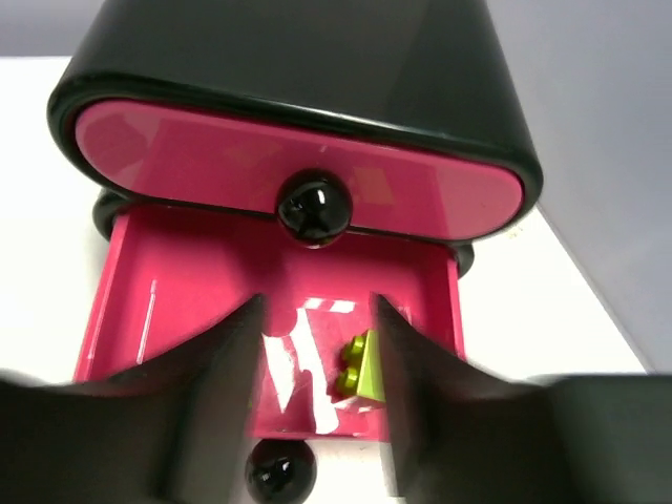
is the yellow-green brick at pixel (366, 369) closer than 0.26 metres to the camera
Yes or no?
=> yes
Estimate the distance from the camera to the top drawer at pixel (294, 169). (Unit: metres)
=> approximately 0.162 metres
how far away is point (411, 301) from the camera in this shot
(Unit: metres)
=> approximately 0.238 metres
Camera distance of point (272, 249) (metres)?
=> approximately 0.231 metres
